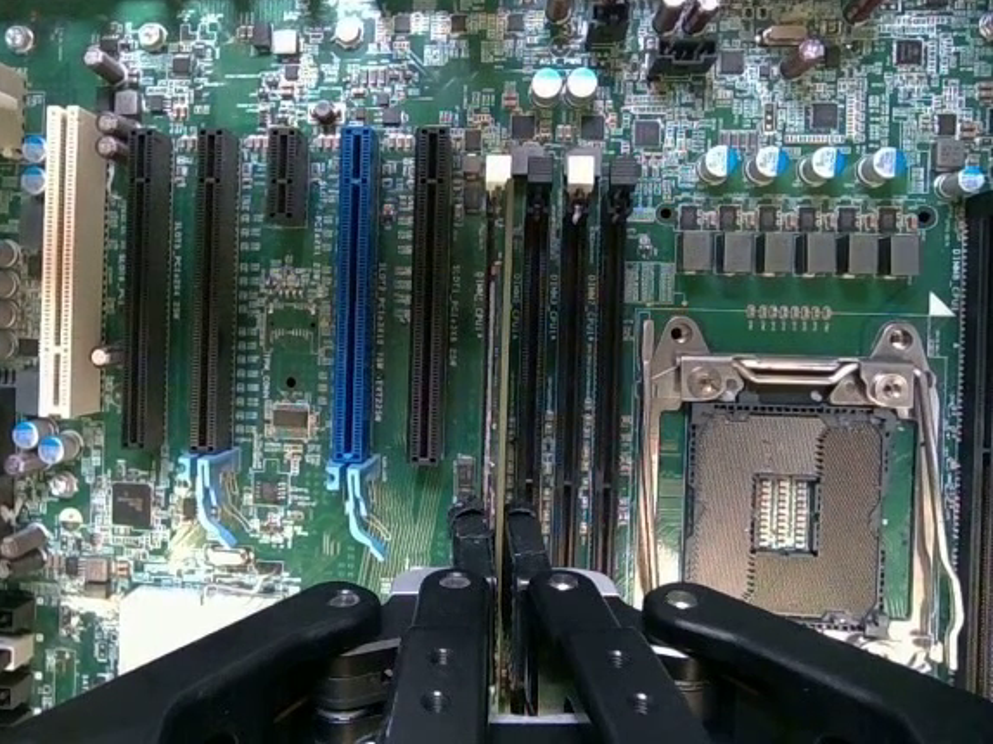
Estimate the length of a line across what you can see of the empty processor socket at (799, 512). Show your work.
True size ~ 5.0 cm
Edges: (687, 504), (880, 518)
Size in the image = sqrt((880 - 687)**2 + (518 - 504)**2) = 194 px
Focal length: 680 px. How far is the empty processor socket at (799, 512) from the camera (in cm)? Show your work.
Distance from the camera = focal length * true size / size in the image = 680 * 5.0 / 194 = 17.5 cm
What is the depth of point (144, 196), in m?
0.189
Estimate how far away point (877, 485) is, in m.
0.176
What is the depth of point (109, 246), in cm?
19.9
